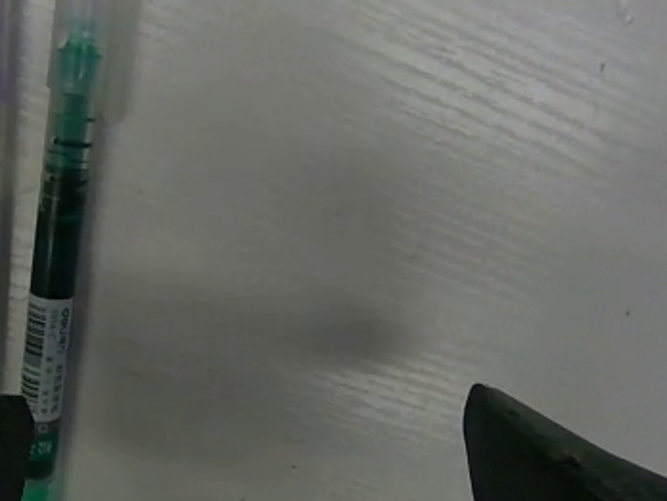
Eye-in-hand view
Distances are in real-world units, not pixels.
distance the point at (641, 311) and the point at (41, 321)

13.9 centimeters

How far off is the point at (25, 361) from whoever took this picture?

16.3 centimeters

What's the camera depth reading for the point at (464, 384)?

18.4 centimeters

